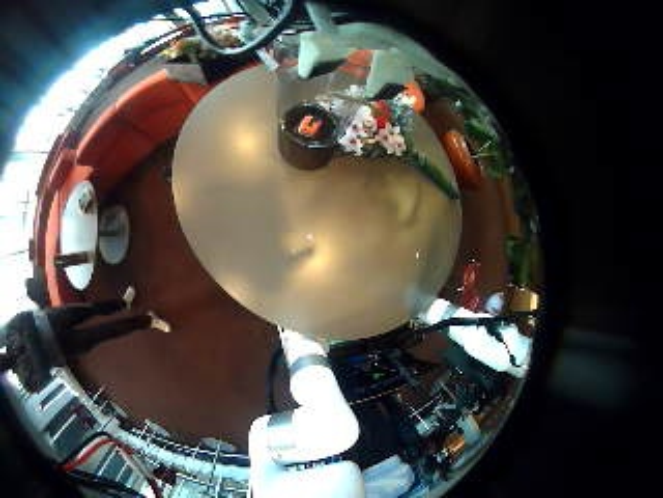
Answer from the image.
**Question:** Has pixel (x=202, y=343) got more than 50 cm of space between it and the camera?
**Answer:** yes

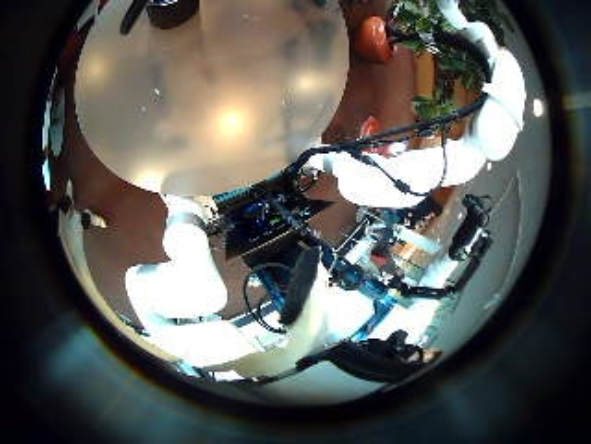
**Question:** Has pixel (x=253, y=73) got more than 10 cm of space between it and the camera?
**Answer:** yes

